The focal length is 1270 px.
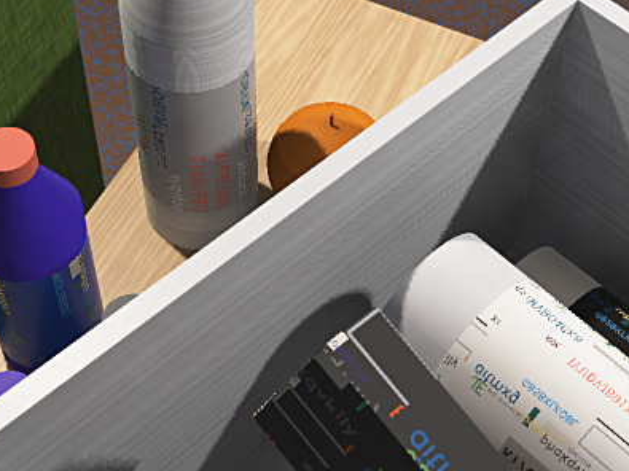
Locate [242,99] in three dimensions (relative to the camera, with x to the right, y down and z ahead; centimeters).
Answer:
(-4.2, -8.0, 74.8)

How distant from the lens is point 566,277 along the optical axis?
0.725 meters

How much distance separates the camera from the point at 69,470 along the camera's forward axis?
57.6 centimetres

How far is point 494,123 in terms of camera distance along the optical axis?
0.693m

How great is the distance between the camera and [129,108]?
1.983 m

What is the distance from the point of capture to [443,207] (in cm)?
71.3

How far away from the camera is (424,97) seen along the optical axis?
0.627 meters

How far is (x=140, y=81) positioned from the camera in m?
0.729

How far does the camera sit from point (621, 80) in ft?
2.239

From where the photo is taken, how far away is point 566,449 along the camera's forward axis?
1.917ft
